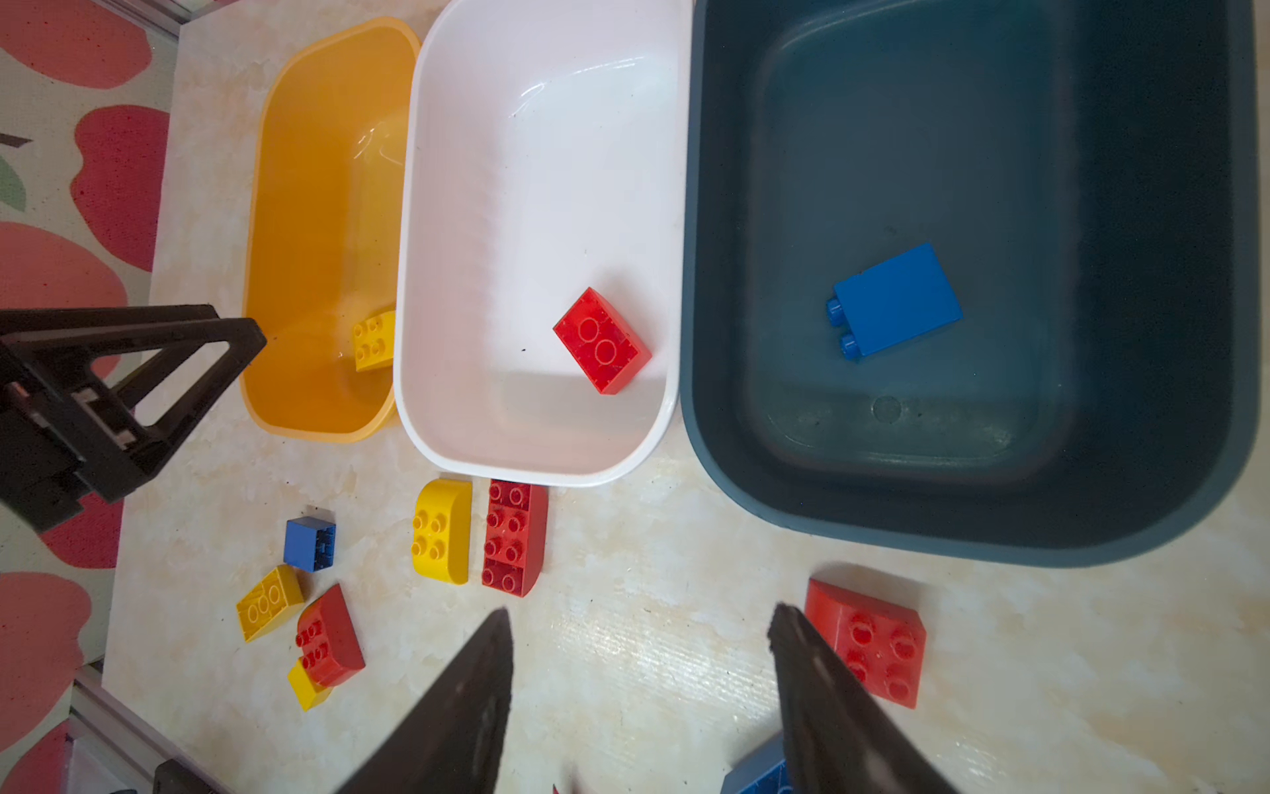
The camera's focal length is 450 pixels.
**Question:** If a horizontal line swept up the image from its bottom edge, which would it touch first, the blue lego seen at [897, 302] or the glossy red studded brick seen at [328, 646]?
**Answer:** the glossy red studded brick

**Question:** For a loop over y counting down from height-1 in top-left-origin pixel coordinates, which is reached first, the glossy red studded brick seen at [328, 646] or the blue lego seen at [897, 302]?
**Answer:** the glossy red studded brick

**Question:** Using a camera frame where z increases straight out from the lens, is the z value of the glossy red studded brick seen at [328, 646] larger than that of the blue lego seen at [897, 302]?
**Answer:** yes

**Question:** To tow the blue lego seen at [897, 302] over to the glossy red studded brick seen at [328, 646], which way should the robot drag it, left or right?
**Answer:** left

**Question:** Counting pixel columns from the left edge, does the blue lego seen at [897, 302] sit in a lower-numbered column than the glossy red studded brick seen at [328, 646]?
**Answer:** no

